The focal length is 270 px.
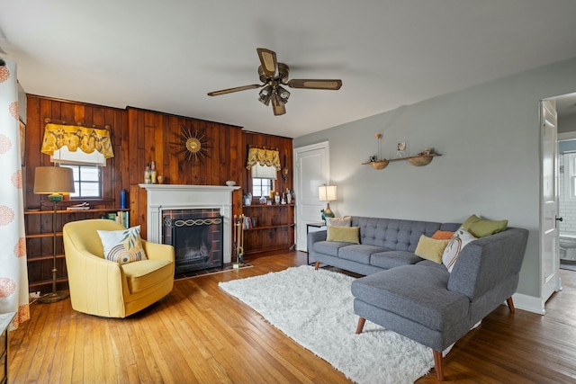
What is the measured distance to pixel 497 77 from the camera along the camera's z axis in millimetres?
3059

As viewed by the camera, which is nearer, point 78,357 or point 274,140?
point 78,357

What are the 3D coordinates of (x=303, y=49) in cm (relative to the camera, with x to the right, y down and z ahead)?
(14, -129, 243)

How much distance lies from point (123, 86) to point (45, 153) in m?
1.45

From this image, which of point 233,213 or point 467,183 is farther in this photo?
point 233,213

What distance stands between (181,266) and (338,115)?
3.50 meters

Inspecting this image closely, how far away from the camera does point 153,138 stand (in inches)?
165

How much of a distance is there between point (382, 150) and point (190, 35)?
3.22 meters

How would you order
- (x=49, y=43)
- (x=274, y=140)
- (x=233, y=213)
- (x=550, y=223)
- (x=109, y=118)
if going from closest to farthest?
(x=49, y=43) < (x=550, y=223) < (x=109, y=118) < (x=233, y=213) < (x=274, y=140)

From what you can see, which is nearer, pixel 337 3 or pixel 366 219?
pixel 337 3

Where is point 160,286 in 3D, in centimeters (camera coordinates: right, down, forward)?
(-141, 105, 298)

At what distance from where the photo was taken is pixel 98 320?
264cm

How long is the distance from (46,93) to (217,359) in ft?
12.7

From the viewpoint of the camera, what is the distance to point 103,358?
201cm

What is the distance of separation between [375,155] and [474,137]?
141 centimetres

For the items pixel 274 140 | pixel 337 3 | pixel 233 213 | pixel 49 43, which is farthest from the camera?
pixel 274 140

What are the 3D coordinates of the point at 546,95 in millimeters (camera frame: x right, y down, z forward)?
(2673, -995, 2777)

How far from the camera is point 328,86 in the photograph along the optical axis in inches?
98.0

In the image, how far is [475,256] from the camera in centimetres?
192

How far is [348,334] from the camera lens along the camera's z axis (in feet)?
7.52

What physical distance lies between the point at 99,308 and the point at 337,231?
3.14m

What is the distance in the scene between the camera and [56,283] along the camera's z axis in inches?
135

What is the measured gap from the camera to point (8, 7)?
6.13 feet
